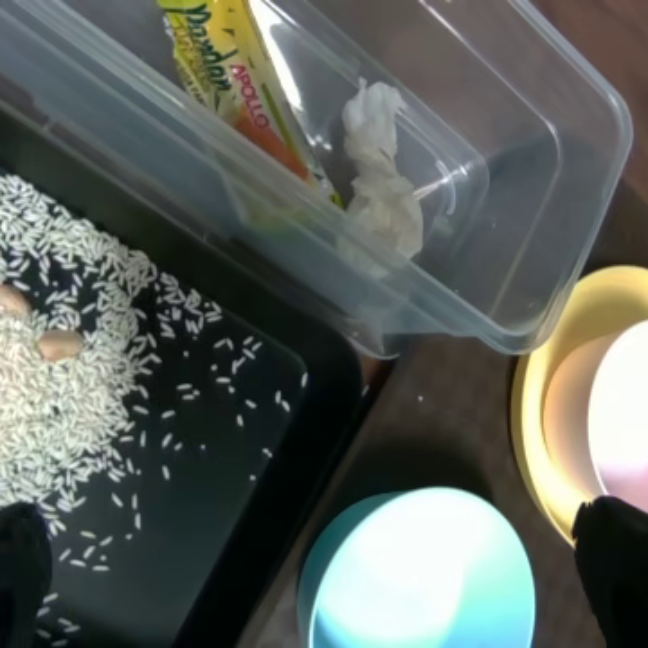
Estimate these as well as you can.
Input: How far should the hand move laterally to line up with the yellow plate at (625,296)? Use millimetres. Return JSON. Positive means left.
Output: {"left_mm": -203}
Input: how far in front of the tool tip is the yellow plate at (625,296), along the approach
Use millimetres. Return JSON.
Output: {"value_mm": 272}
